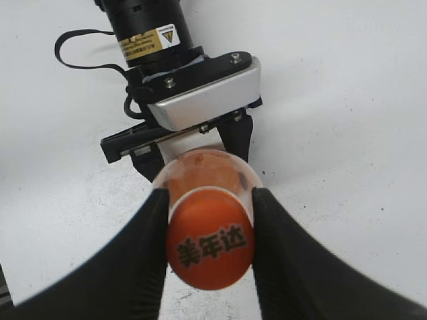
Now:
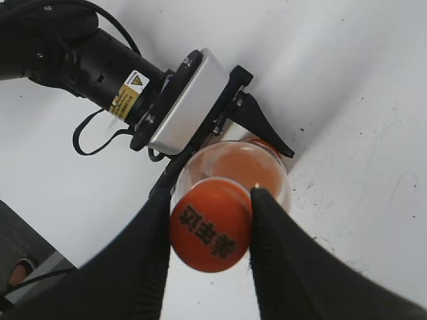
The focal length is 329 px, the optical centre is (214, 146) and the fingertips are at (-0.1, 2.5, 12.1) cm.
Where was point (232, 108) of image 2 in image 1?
[229, 119]
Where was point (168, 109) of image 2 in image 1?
[193, 86]
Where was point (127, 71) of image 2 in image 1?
[165, 20]
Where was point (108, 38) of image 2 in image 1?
out of view
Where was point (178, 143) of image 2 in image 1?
[179, 123]
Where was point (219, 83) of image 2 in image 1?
[249, 96]
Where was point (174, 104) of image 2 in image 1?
[200, 86]
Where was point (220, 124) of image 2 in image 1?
[210, 124]
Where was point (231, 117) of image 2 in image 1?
[219, 124]
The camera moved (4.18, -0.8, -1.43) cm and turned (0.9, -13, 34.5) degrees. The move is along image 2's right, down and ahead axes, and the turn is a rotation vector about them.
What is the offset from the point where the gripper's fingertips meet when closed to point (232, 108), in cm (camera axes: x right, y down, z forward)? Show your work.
Same point in image 1: (229, 119)
Lens distortion: small
With the camera's turn undone = (229, 119) rotated by (-0.9, 13, -34.5) degrees = (284, 97)
Disparity in x = 284 - 232 = 52 px
Pixels from centre = 284 - 214 = 70 px
Depth = (focal length · move right - pixels from centre · move ahead) / disparity = (329 · 4.18 - 70 · (-1.43)) / 52 = (1375.22 - (-100.1)) / 52 = 1475.32 / 52 = 28.4 cm
Right of the camera = (x - centre x) · depth / focal length = (232 - 214) · 28.4 / 329 = 1.6 cm
Down from the camera = (y - centre y) · depth / focal length = (108 - 146) · 28.4 / 329 = -3.3 cm
From the fingertips = (right, down, depth) - fingertips = (1.6, -3.3, 28.4) - (-0.1, 2.5, 12.1) = (1.7, -5.8, 16.3) cm
Between the fingers? no
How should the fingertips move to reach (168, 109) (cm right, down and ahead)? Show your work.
Same point in image 1: (193, 86)
Lens distortion: small
With the camera's turn undone = (193, 86) rotated by (-0.9, 13, -34.5) degrees = (235, 92)
Disparity in x = 235 - 168 = 67 px
Pixels from centre = 235 - 214 = 21 px
Depth = (focal length · move right - pixels from centre · move ahead) / disparity = (329 · 4.18 - 21 · (-1.43)) / 67 = (1375.22 - (-30.03)) / 67 = 1405.25 / 67 = 21.0 cm
Right of the camera = (x - centre x) · depth / focal length = (168 - 214) · 21.0 / 329 = -2.9 cm
Down from the camera = (y - centre y) · depth / focal length = (109 - 146) · 21.0 / 329 = -2.4 cm
From the fingertips = (right, down, depth) - fingertips = (-2.9, -2.4, 21.0) - (-0.1, 2.5, 12.1) = (-2.8, -4.9, 8.9) cm
Between the fingers? no
